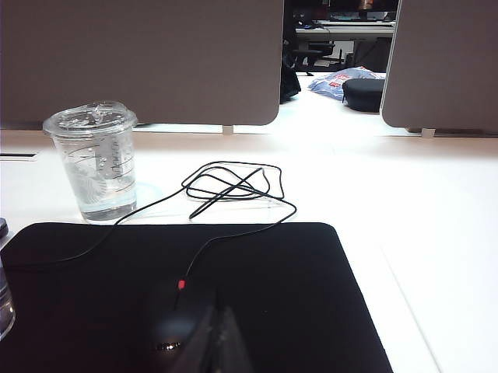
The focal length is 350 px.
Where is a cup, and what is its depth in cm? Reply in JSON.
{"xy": [90, 135], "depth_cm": 36.6}
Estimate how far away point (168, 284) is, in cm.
30.6
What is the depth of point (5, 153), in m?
0.61
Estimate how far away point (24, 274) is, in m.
0.34
